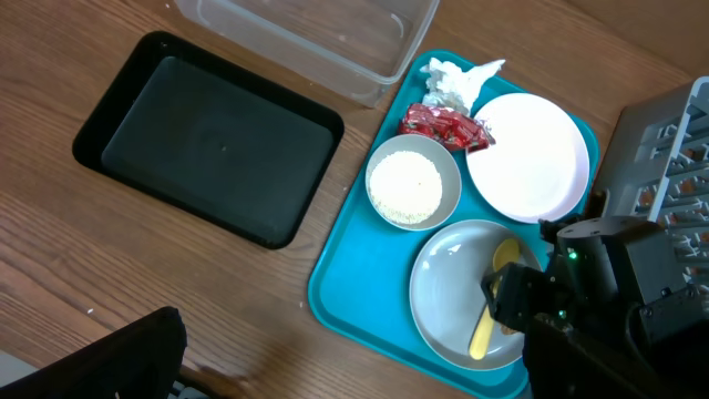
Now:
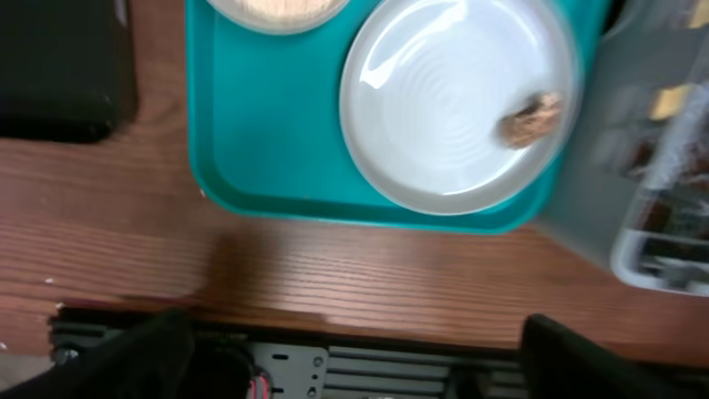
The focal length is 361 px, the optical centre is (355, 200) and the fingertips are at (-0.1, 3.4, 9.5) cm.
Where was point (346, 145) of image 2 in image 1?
[409, 302]
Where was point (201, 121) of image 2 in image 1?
[326, 259]
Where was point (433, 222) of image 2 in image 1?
[449, 376]
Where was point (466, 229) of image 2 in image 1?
[469, 390]
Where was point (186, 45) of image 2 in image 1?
[339, 216]
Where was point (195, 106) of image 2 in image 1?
[327, 249]
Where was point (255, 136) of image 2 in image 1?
[352, 279]
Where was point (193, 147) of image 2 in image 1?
[314, 274]
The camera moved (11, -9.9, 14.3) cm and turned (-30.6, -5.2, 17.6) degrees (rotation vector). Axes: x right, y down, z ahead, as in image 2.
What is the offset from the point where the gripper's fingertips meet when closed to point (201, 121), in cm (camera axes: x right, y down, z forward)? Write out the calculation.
Same point in image 1: (326, 259)
Lens distortion: small
Corrected for the turn = (326, 259) rotated by (30.6, 5.2, -17.6) degrees = (347, 64)
Parallax in x = 347 - 201 = 146 px
Pixels from centre = 347 - 355 = -8 px
Depth = (focal length * move right - pixels from centre * move ahead) / parallax = (361 * 11 - (-8) * 14.3) / 146 = (3971 - (-114.4)) / 146 = 4085.4 / 146 = 28.0 cm
Right of the camera = (x - centre x) * depth / focal length = (201 - 355) * 28.0 / 361 = -11.9 cm
Down from the camera = (y - centre y) * depth / focal length = (121 - 200) * 28.0 / 361 = -6.1 cm
Offset = (right, down, depth) - fingertips = (-11.9, -6.1, 28.0) - (-0.1, 3.4, 9.5) = (-11.8, -9.5, 18.5) cm
Between the fingers? no
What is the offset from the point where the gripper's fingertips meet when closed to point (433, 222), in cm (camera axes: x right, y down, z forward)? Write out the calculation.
Same point in image 1: (449, 376)
Lens distortion: small
Corrected for the turn = (449, 376) rotated by (30.6, 5.2, -17.6) degrees = (494, 137)
Parallax in y = 137 - 222 = -85 px
Pixels from centre = 137 - 200 = -63 px
Depth = (focal length * move down - pixels from centre * move ahead) / parallax = (361 * (-9.9) - (-63) * 14.3) / (-85) = (-3573.9 - (-900.9)) / (-85) = -2673 / (-85) = 31.4 cm
Right of the camera = (x - centre x) * depth / focal length = (433 - 355) * 31.4 / 361 = 6.8 cm
Down from the camera = (y - centre y) * depth / focal length = (222 - 200) * 31.4 / 361 = 1.9 cm
Offset = (right, down, depth) - fingertips = (6.8, 1.9, 31.4) - (-0.1, 3.4, 9.5) = (6.9, -1.5, 21.9) cm
Between the fingers? no
